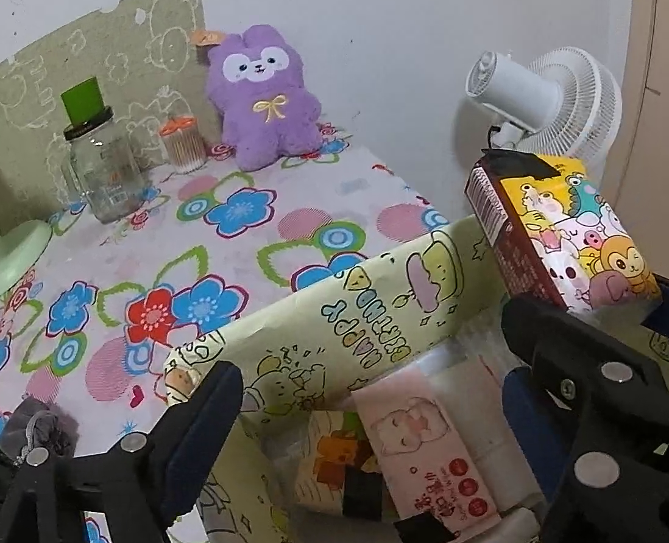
What's the z-distance of point (460, 87) from the camera, in cm? Round it. Reply in plain English.
Answer:
The photo places point (460, 87) at a depth of 65 centimetres.
Which has the lower depth value, point (481, 416) or point (362, 71)? Reply in plain English.
Answer:
Comparing point (481, 416) with point (362, 71), the nearer to the camera is point (481, 416).
distance from camera to point (279, 10), in cm? Round it. Reply in plain English.
Answer:
In camera coordinates, point (279, 10) has a depth of 47 centimetres.
Is the camera more than 31 centimetres away from point (420, 67)? Answer yes or no.
Answer:
Yes.
From this vantage point, how far off is point (524, 246), in cm? Round it. Reply in plain English.
Answer:
Point (524, 246) sits 10 centimetres from the camera.
How far does the camera sit from point (601, 31), in cm? Round it. Reply in plain English.
Answer:
Measured from the camera, point (601, 31) is 65 centimetres away.
